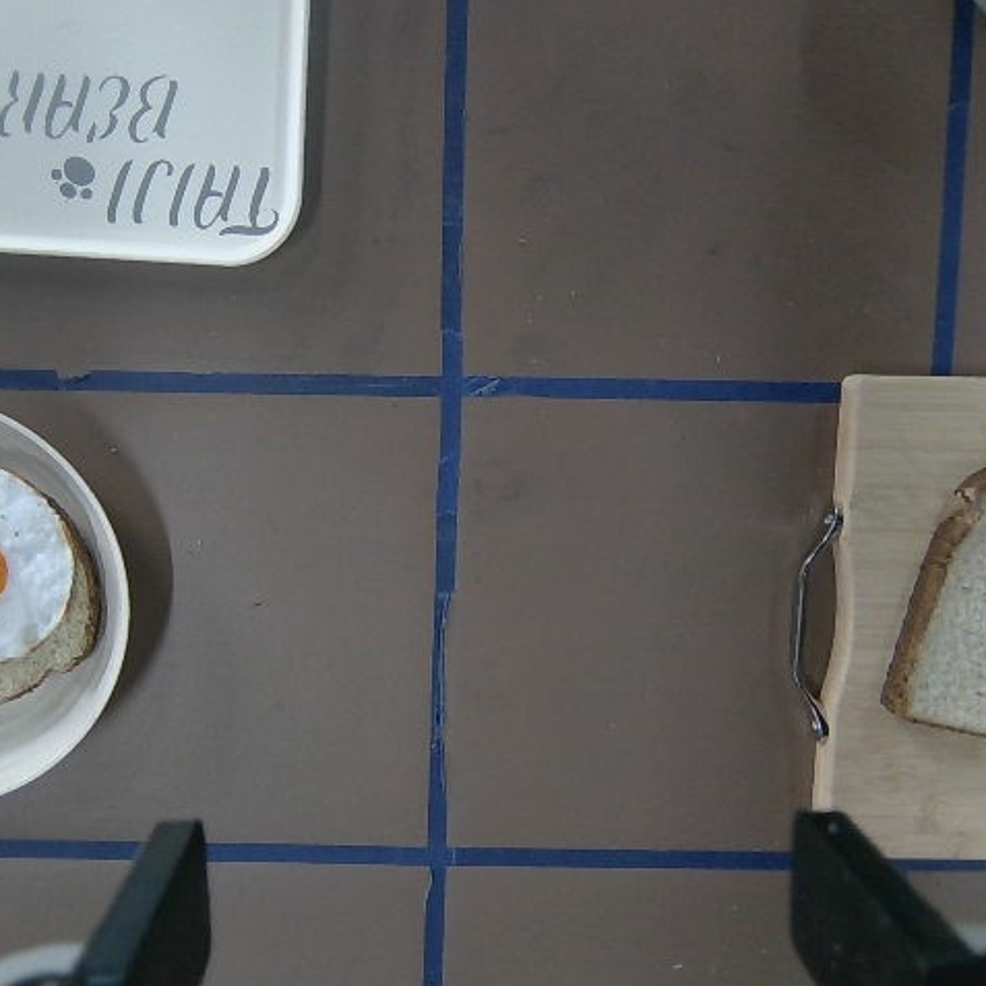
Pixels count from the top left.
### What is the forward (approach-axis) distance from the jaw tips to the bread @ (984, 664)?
Around 29.5 cm.

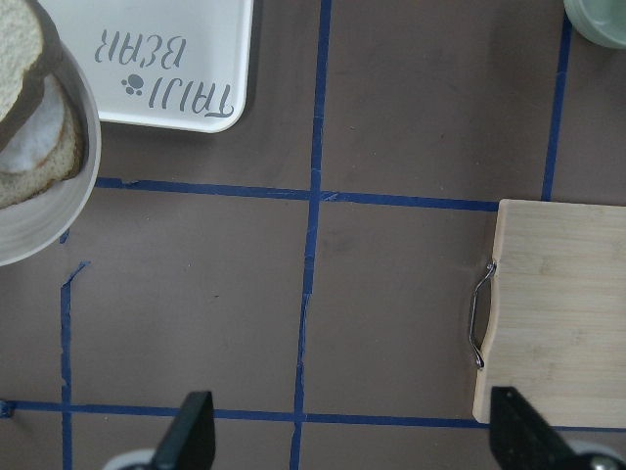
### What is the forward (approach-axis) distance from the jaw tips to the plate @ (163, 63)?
Around 29.4 cm.

